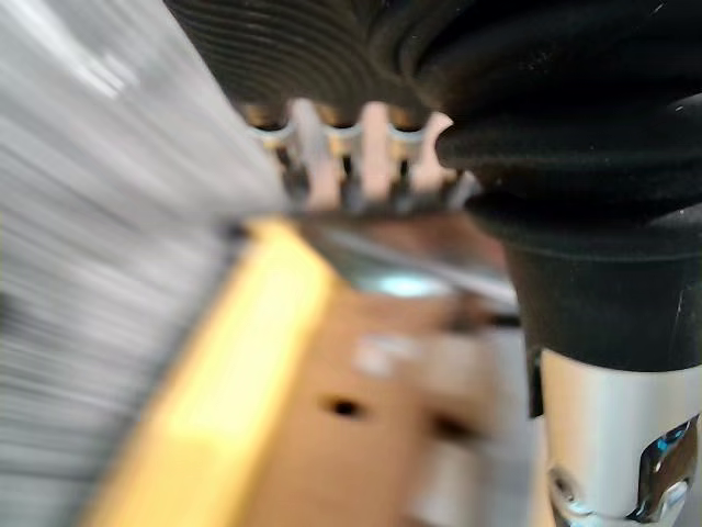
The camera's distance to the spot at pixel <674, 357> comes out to 6 centimetres.
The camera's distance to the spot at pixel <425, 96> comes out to 7 centimetres.
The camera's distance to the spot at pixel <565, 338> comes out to 7 centimetres.
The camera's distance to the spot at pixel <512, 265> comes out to 7 centimetres.
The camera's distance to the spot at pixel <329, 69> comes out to 8 centimetres.
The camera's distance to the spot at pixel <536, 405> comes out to 9 centimetres.
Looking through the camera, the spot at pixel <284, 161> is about 14 centimetres away.
